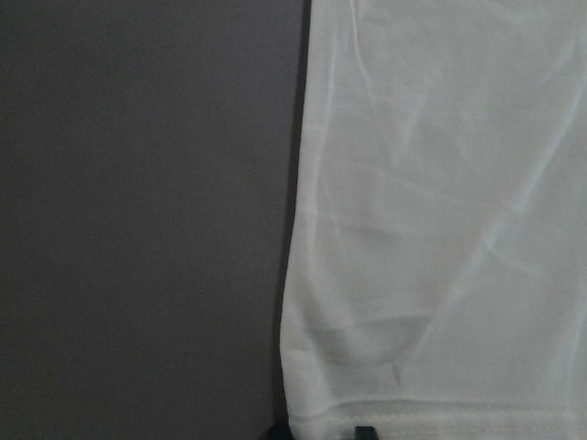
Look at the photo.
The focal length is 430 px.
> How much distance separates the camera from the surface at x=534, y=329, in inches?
Somewhere near 6.8 inches.
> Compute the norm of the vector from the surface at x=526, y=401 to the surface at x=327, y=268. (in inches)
It comes to 3.9 inches.
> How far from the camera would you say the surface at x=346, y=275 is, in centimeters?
The camera is 15.8 centimeters from the surface at x=346, y=275.
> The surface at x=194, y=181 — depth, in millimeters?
149 millimeters, roughly.
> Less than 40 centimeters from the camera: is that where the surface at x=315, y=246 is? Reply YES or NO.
YES
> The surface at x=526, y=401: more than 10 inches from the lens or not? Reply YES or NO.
NO
